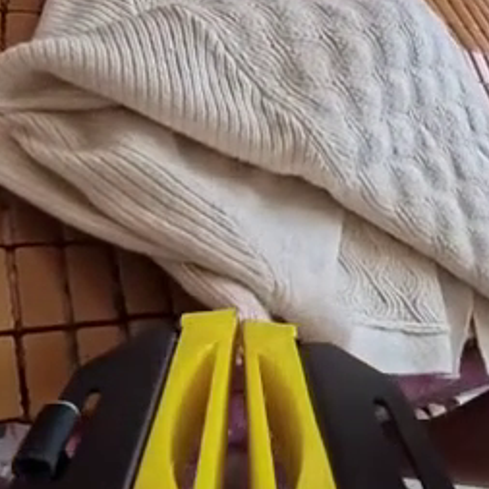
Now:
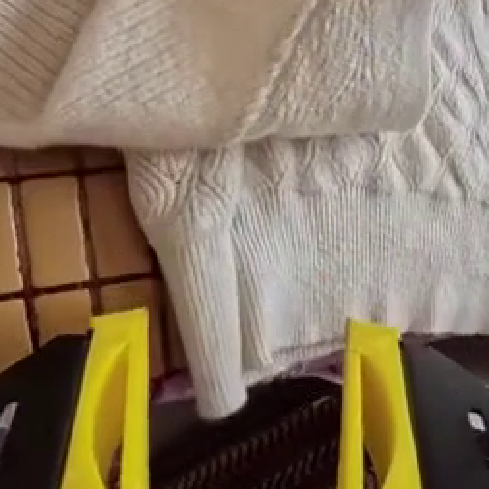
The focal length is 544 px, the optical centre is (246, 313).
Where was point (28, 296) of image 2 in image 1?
[17, 334]
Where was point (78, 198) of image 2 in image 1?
[60, 263]
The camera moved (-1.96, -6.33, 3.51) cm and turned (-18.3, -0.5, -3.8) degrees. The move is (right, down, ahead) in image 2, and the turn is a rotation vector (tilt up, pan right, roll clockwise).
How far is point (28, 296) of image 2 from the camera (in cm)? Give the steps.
In image 1: (17, 334)
Lens distortion: too large to triangulate
Depth ≈ 18.7 cm
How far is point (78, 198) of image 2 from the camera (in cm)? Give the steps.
In image 1: (60, 263)
Lens distortion: too large to triangulate
Depth ≈ 19.3 cm
